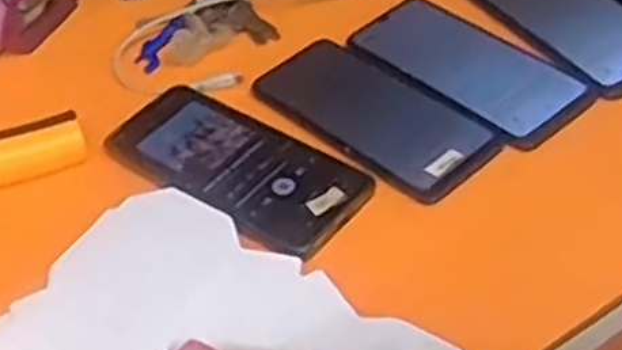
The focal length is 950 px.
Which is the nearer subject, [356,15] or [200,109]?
[200,109]

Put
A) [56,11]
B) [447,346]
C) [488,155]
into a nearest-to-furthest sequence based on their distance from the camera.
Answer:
[447,346], [488,155], [56,11]

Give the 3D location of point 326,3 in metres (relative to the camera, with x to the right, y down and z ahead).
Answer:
(0.012, -0.130, 0.720)

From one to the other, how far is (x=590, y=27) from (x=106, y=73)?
0.343 meters

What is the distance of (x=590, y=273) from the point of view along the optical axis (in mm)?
601

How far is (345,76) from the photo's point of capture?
0.647 meters

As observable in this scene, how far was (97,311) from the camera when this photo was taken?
1.694 ft

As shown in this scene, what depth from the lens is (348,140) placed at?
0.603 m

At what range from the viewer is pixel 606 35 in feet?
2.170

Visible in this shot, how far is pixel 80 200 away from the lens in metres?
0.599

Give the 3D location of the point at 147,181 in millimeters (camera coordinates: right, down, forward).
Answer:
(-104, 4, 594)

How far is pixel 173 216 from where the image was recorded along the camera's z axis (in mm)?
545

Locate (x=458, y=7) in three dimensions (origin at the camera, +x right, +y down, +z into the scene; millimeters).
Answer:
(107, -123, 700)

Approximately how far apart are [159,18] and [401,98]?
202 millimetres

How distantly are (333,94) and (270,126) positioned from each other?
4.8 cm

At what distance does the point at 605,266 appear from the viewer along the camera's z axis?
23.79 inches

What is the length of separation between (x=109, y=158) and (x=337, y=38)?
0.190 meters

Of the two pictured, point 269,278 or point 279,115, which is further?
point 279,115

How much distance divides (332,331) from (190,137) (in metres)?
0.178

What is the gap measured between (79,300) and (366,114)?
220 mm

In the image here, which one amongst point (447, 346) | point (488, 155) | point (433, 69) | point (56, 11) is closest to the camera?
point (447, 346)

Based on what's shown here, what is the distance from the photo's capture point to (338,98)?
0.628m
